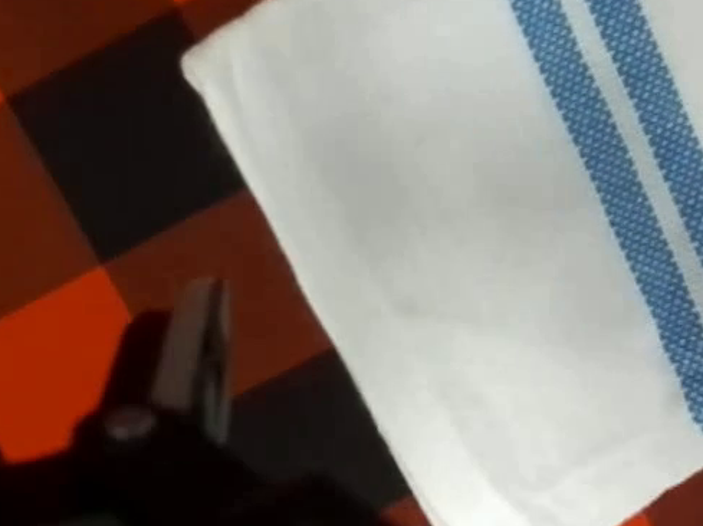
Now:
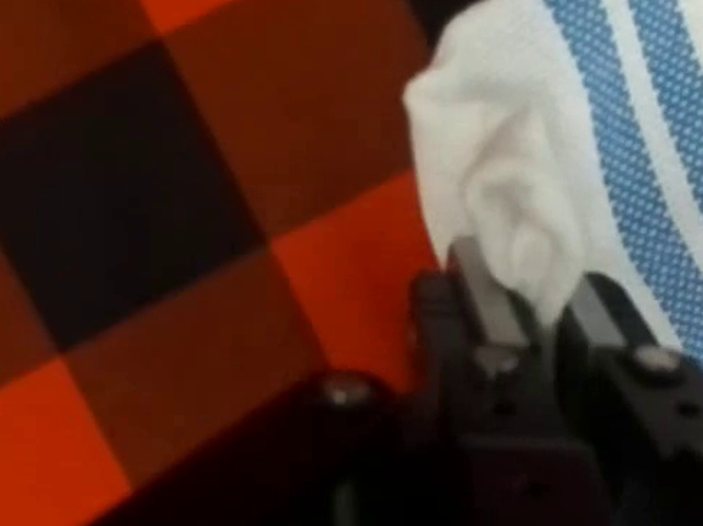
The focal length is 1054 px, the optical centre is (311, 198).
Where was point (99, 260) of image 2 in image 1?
[131, 189]
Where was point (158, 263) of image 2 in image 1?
[179, 192]
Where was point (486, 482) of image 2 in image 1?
on the gripper
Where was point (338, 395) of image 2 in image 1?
on the gripper
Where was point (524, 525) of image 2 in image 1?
on the gripper
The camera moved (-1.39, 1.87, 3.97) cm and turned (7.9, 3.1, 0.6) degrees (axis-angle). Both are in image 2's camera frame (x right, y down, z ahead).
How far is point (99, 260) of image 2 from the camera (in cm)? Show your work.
Match in image 1: (131, 189)
Lens distortion: small
Corrected for the turn = (131, 189) rotated by (-7.9, -3.1, -0.6) degrees = (70, 338)
Disparity in y = 338 - 260 = 78 px
Pixels from centre = 338 - 198 = 140 px
Depth = (focal length · move down - pixels from centre · move ahead) / disparity = (1054 · 1.87 - 140 · 3.97) / 78 = (1970.98 - 555.8) / 78 = 1415.18 / 78 = 18.1 cm
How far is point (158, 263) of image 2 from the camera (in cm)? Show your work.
Match in image 1: (179, 192)
Lens distortion: small
Corrected for the turn = (179, 192) rotated by (-7.9, -3.1, -0.6) degrees = (120, 340)
Disparity in y = 340 - 263 = 77 px
Pixels from centre = 340 - 198 = 142 px
Depth = (focal length · move down - pixels from centre · move ahead) / disparity = (1054 · 1.87 - 142 · 3.97) / 77 = (1970.98 - 563.74) / 77 = 1407.24 / 77 = 18.3 cm
